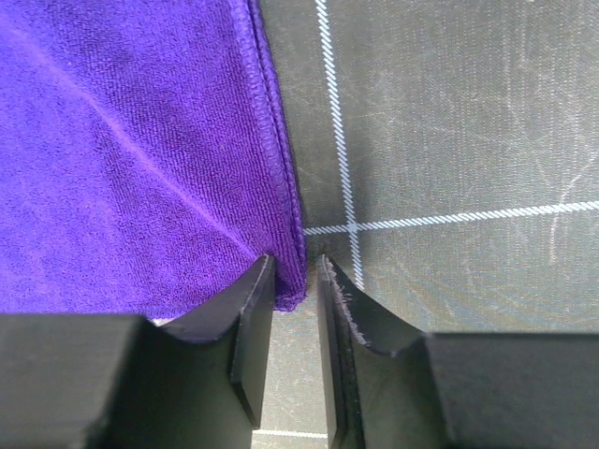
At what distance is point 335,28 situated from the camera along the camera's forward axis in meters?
0.12

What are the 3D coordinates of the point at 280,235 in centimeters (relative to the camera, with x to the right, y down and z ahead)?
(-0.8, 0.5, 14.9)

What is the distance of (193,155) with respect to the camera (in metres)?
0.14

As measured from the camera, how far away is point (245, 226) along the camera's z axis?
0.15m

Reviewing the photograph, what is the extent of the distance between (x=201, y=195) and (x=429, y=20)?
10.3cm

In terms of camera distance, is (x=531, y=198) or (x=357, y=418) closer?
(x=357, y=418)

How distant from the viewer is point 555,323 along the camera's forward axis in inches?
5.38

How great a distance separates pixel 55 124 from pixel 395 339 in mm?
161

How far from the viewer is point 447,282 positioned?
0.14m

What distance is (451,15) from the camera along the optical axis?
0.374 feet

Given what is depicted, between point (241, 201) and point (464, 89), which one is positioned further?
point (241, 201)

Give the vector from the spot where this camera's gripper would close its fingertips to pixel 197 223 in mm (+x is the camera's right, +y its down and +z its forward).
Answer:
(-42, -18, 7)

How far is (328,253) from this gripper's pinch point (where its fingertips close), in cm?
1.5

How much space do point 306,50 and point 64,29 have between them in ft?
0.30

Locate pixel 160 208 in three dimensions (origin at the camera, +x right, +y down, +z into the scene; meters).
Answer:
(-0.061, -0.007, 0.158)

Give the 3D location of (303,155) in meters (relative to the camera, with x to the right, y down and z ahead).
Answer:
(0.001, -0.026, 0.140)

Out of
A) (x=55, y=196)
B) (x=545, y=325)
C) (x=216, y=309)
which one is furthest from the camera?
(x=55, y=196)

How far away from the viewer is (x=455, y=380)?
3.2 cm

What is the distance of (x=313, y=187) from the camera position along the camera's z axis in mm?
143

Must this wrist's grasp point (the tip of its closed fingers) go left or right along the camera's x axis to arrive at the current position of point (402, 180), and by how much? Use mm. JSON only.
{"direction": "right", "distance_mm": 40}

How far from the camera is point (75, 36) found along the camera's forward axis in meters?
0.14

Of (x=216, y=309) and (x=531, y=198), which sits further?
(x=531, y=198)

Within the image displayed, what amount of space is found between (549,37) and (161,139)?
13.7cm

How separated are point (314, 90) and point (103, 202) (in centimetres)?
10.5

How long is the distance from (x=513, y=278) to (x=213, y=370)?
12.2 centimetres

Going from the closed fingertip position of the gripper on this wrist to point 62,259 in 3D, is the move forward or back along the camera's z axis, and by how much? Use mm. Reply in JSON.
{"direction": "forward", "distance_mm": 30}

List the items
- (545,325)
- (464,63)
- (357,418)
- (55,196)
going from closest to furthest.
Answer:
(357,418)
(464,63)
(545,325)
(55,196)
